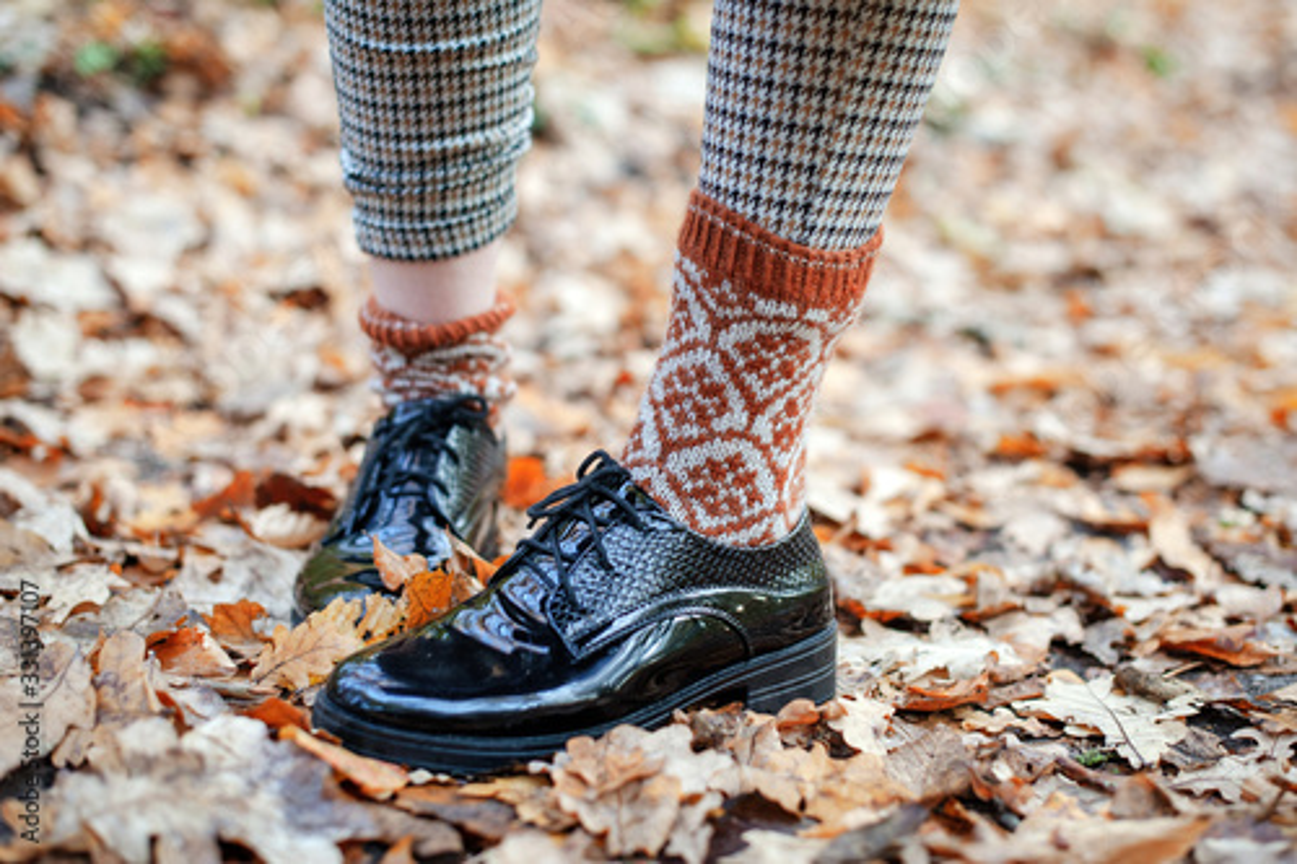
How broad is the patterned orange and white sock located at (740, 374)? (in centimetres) About 7.6 centimetres
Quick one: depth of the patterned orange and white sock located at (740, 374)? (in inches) About 27.2 inches
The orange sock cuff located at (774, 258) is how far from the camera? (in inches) About 26.2 inches
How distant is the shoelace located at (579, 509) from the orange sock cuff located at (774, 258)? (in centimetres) About 16.0 centimetres
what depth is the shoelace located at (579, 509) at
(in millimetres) About 717 millimetres
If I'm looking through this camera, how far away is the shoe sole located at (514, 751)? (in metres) About 0.664 metres
